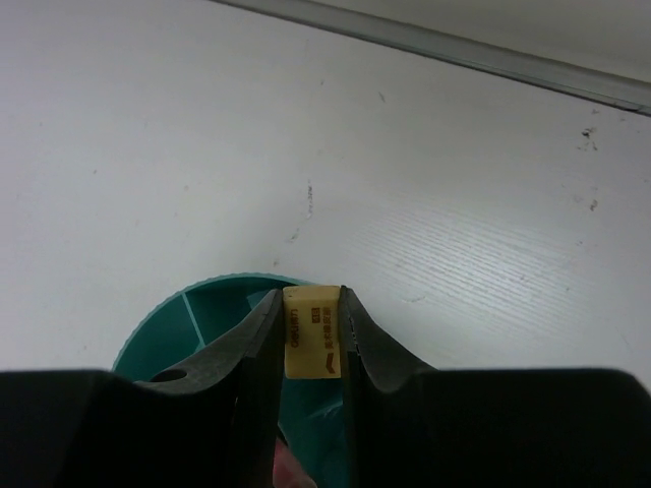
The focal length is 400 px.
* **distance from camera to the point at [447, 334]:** 24.7cm.
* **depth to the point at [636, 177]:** 23.6cm.
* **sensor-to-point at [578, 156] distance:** 24.5cm.
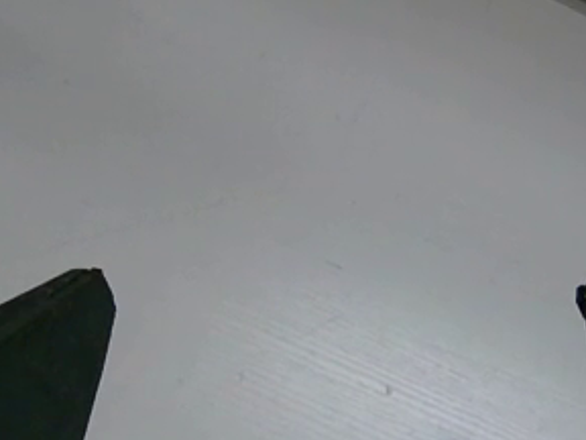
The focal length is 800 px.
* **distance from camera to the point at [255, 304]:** 47.6cm.
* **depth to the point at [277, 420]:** 45.8cm.
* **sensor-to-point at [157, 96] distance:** 50.4cm.
